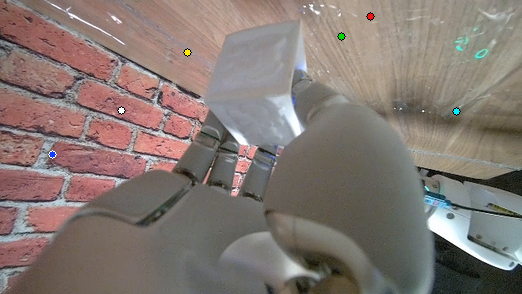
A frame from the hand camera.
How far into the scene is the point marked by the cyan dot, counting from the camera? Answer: 23.3cm
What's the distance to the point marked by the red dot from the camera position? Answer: 14.5cm
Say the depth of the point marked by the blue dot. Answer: 39.2cm
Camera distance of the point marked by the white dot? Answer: 46.3cm
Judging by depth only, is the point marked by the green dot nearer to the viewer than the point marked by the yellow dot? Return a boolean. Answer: True
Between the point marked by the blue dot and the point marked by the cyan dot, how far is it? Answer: 72.5cm
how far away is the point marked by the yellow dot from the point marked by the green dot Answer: 25.5cm
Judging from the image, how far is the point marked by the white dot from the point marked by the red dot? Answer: 55.1cm
